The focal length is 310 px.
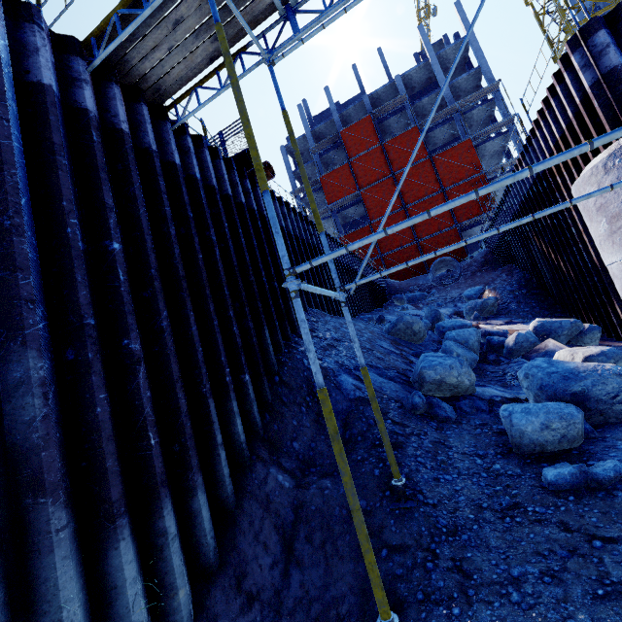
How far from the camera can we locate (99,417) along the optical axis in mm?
3111

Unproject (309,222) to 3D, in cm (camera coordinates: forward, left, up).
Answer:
(1212, 6, 347)

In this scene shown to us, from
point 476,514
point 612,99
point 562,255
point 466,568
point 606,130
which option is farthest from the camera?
point 562,255

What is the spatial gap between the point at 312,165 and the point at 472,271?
27597 millimetres

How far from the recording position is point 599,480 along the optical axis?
3.26 metres

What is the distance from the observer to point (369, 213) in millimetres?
34812

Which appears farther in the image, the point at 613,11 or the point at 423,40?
the point at 423,40

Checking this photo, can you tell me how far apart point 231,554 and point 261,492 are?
779 millimetres

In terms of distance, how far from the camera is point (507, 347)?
9117mm

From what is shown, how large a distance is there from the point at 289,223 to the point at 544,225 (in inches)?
382

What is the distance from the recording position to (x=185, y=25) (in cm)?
469

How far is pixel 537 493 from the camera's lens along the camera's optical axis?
11.5 feet

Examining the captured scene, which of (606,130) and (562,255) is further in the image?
(562,255)

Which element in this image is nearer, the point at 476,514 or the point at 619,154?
the point at 476,514

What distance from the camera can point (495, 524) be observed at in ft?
10.8

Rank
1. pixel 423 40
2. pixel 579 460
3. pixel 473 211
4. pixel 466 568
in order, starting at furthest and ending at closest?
pixel 423 40 → pixel 473 211 → pixel 579 460 → pixel 466 568

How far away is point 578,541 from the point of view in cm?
278

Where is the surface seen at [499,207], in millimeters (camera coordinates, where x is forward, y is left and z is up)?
(16625, -10053, 5533)

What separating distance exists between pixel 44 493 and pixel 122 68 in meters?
5.99

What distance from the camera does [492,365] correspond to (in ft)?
27.6

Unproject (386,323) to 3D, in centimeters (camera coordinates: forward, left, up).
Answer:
(1300, -315, -51)

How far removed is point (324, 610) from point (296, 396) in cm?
311

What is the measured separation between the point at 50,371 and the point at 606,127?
10.7 meters
